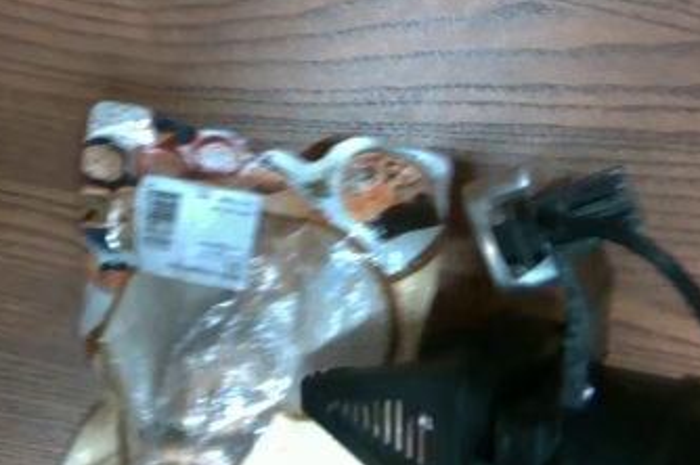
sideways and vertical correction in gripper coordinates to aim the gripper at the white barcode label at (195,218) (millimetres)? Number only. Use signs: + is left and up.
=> (38, -57)
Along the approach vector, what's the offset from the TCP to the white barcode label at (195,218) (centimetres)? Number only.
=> 17.4
